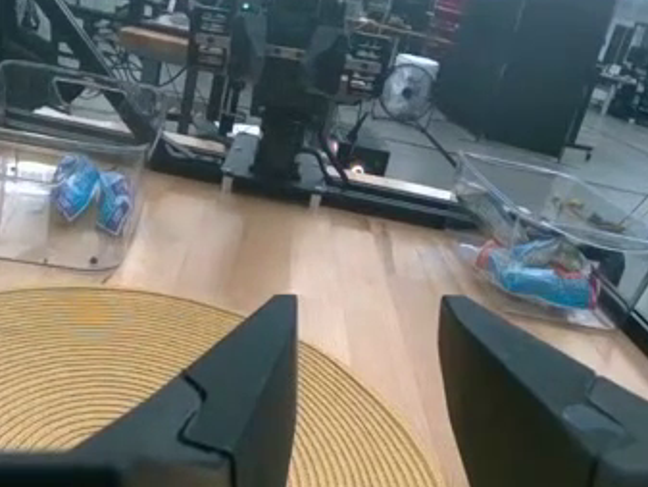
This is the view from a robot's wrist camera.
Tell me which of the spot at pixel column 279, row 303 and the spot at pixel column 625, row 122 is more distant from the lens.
the spot at pixel column 625, row 122

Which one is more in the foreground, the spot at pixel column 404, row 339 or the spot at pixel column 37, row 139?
the spot at pixel column 37, row 139

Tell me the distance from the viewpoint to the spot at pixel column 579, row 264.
0.611 meters

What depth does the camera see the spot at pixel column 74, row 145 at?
0.439 meters

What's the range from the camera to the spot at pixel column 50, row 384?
0.357 meters

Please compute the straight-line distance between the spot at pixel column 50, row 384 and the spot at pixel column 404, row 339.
0.268 meters

